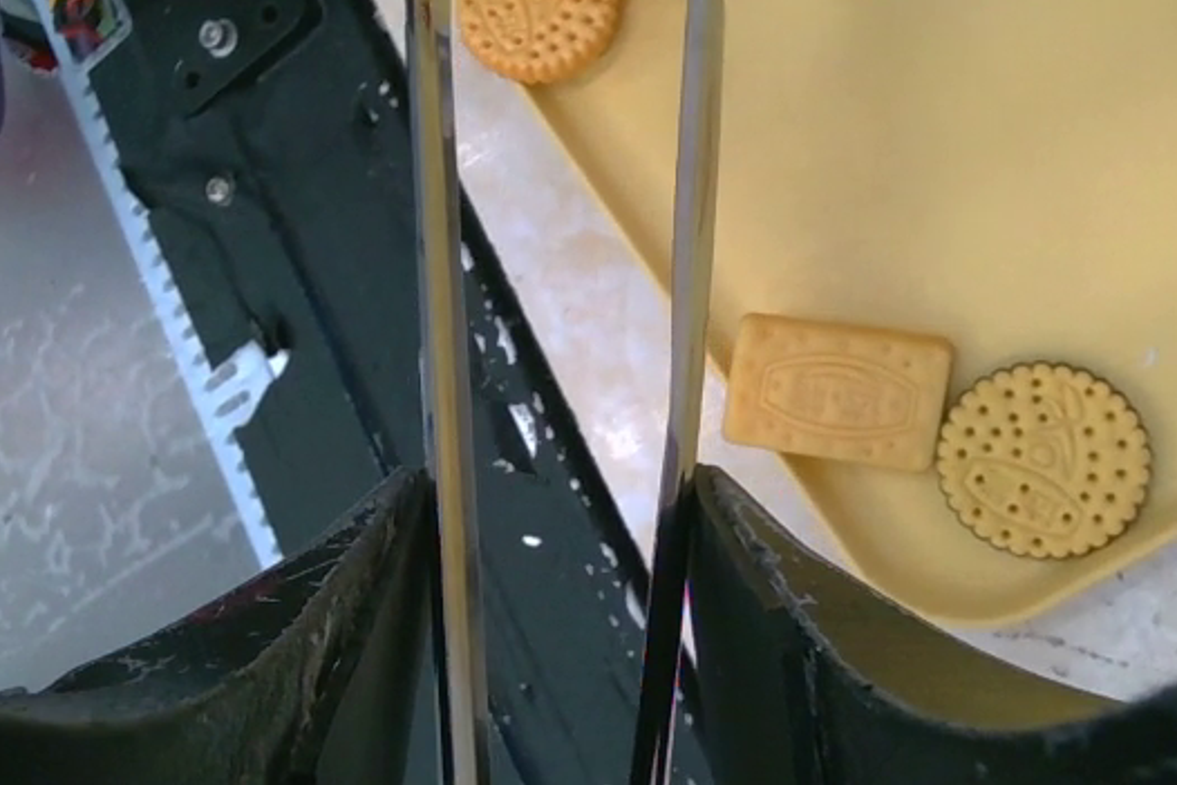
Q1. If you stood in front of the camera looking at it, would the rectangular biscuit be on your left?
A1. yes

Q2. Would panning the wrist camera slightly left bring the rectangular biscuit nearer the image centre?
A2. no

